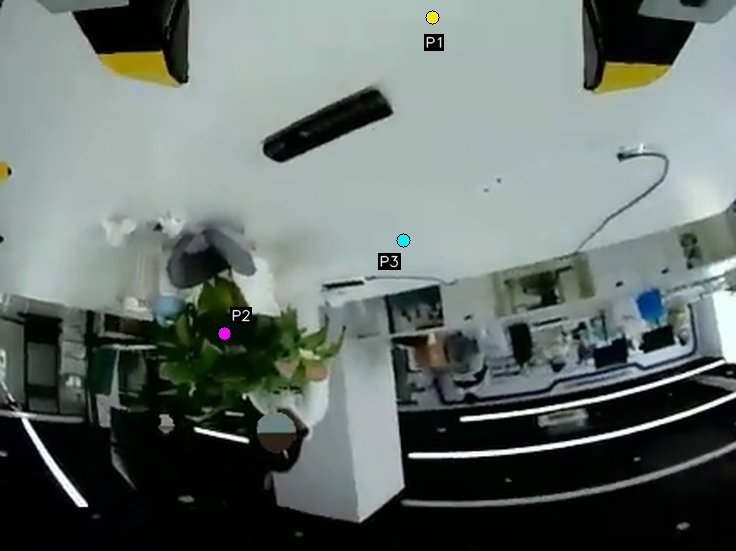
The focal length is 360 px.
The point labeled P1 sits 229 mm from the camera.
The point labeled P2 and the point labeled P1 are 573 mm apart.
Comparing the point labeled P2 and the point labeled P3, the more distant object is the point labeled P3.
